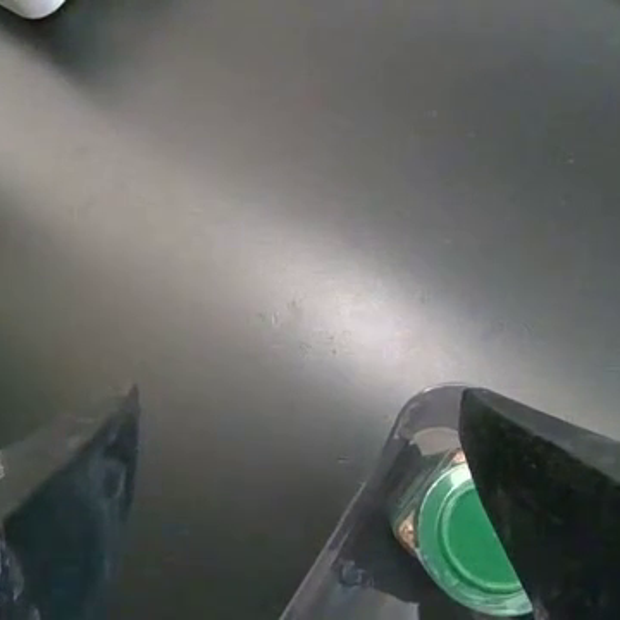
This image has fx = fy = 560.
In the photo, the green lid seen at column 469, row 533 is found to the right of the gripper.
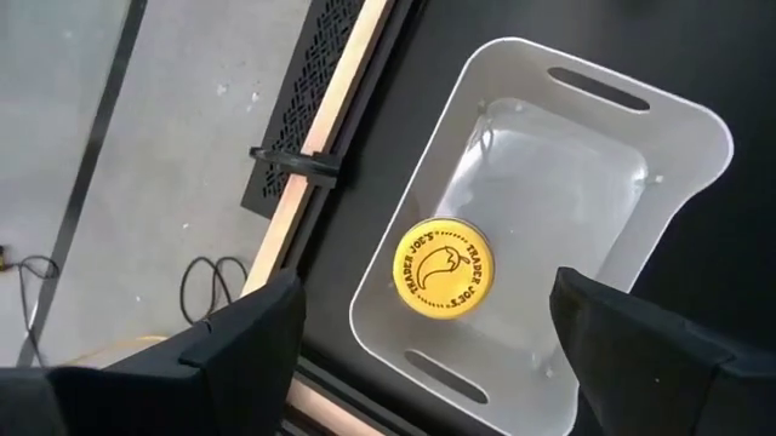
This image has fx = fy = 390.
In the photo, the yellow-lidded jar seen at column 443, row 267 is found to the right of the gripper.
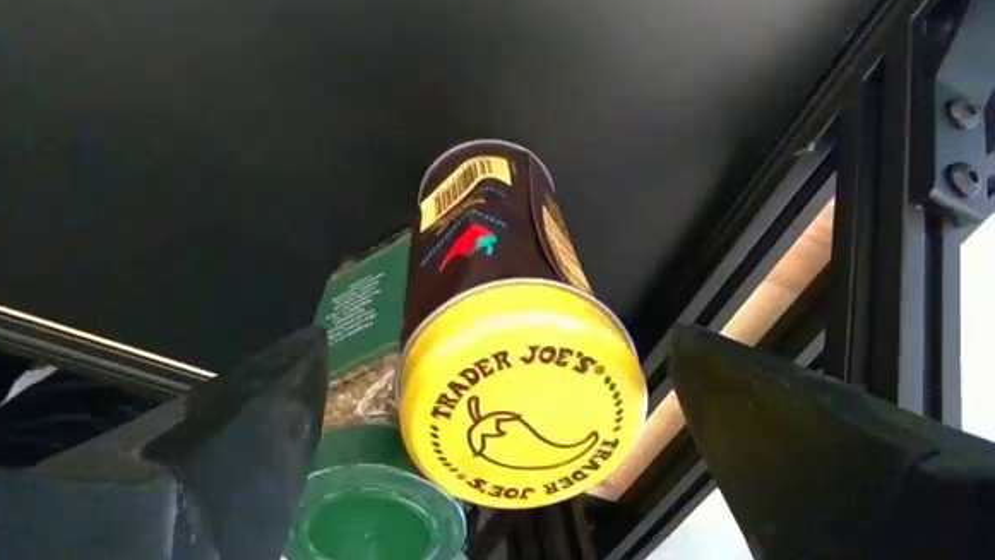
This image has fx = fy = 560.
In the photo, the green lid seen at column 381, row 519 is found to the left of the gripper.
